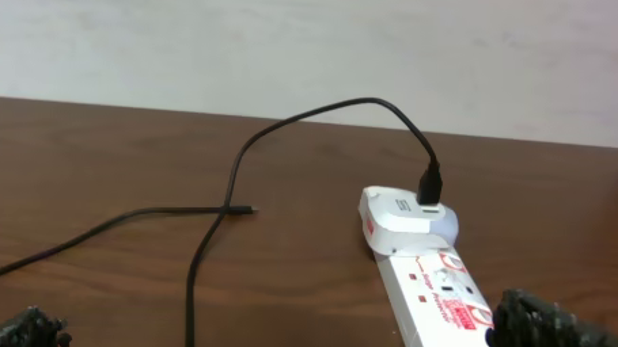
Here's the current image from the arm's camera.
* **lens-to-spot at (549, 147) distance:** 63.7 cm
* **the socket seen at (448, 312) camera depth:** 29.7 cm
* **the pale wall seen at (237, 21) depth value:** 54.7 cm
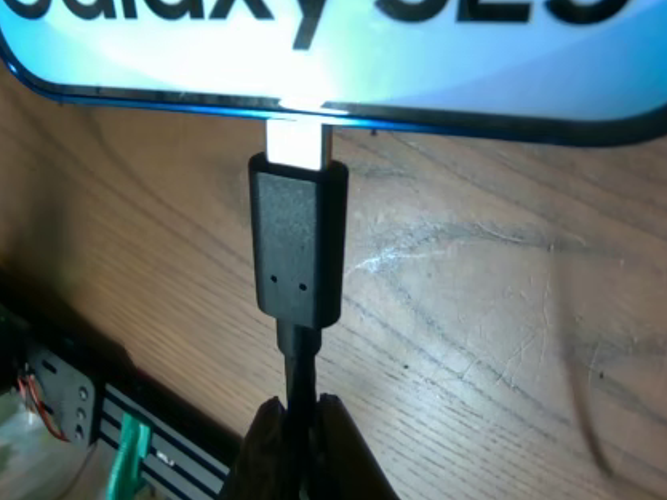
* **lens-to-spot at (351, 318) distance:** 26.9 cm
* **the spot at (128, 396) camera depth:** 33.8 cm
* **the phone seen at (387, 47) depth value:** 5.5 cm
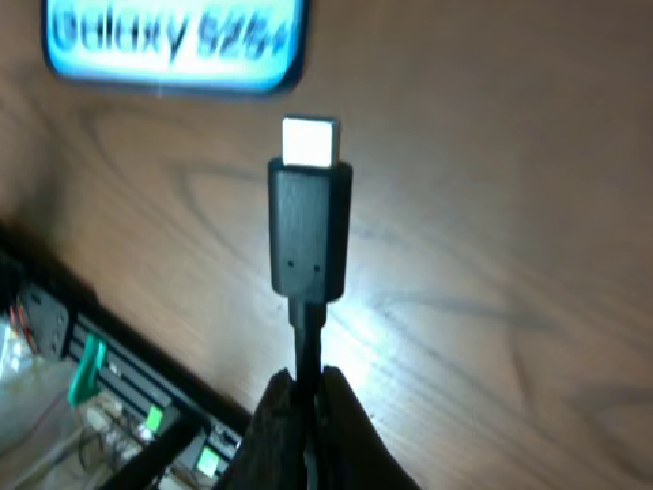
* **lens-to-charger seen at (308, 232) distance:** 8.2 cm
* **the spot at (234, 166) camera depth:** 34.0 cm
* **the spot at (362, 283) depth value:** 32.3 cm
